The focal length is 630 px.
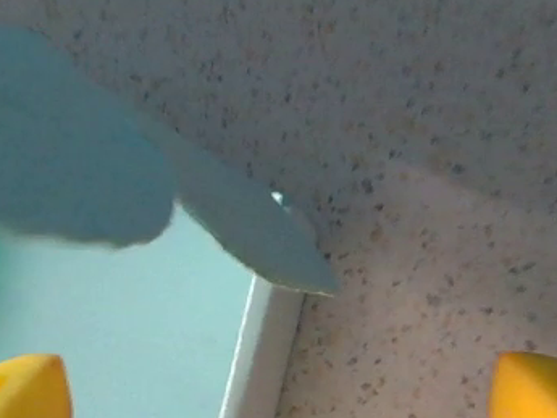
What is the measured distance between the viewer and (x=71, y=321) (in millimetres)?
237

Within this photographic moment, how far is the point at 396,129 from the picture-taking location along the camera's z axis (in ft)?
0.66

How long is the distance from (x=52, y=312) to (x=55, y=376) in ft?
0.53

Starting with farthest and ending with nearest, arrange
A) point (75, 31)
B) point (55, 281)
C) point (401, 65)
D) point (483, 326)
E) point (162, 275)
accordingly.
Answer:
1. point (75, 31)
2. point (55, 281)
3. point (162, 275)
4. point (401, 65)
5. point (483, 326)

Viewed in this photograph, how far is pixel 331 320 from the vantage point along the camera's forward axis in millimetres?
196

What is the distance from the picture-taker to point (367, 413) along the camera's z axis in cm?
18.6

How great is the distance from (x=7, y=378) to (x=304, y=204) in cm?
13.5

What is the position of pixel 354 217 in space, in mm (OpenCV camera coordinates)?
(24, 2, 200)

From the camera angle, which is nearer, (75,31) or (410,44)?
(410,44)

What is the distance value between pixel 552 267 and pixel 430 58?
7.4cm

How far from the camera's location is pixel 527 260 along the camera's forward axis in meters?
0.18

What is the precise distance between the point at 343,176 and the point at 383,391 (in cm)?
6.6

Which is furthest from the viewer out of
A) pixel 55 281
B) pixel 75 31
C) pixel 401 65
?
pixel 75 31

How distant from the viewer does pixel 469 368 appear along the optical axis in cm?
17.7

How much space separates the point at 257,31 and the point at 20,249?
0.13 meters

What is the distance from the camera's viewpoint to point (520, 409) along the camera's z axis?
3.40 inches

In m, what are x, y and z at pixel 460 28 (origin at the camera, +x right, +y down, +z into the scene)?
(0.058, -0.058, 0.198)

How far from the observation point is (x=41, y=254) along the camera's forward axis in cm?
25.0

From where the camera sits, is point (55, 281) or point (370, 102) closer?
point (370, 102)

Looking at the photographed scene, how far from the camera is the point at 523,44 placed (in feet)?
0.62

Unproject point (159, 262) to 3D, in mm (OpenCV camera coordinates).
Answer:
(-42, 19, 227)

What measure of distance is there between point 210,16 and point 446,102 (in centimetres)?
10.1
